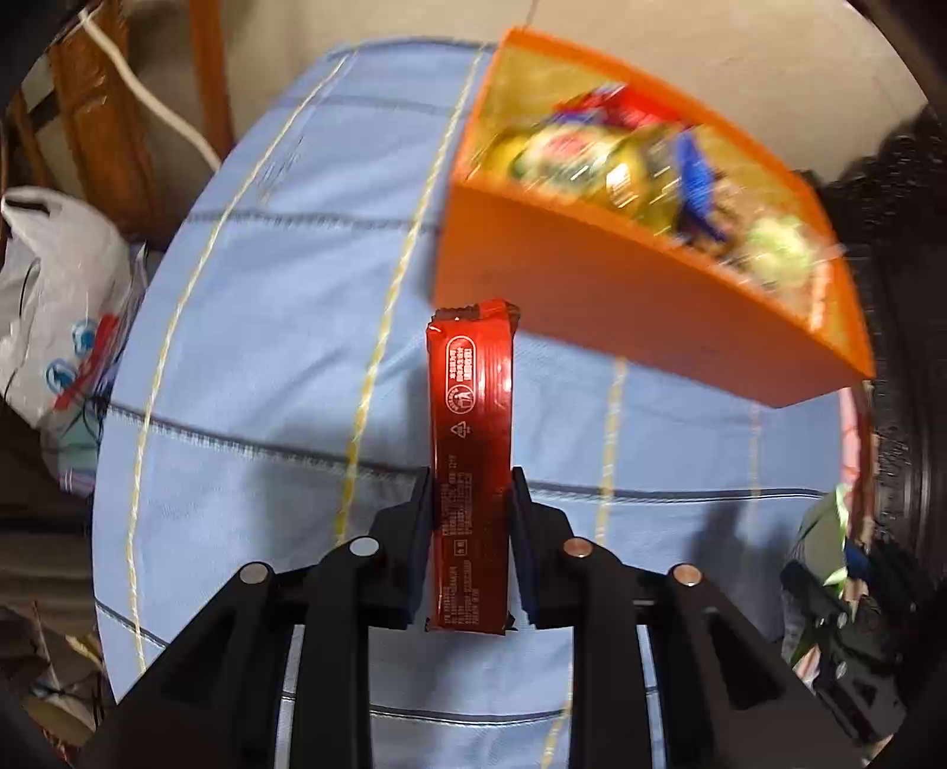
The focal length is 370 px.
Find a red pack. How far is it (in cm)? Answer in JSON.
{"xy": [468, 340], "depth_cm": 11.8}
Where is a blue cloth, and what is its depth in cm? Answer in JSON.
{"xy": [718, 476], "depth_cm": 24.2}
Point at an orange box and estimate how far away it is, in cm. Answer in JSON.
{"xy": [590, 278], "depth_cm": 15.8}
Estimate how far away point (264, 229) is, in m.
0.231
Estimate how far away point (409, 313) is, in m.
0.232
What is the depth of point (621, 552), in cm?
21.8
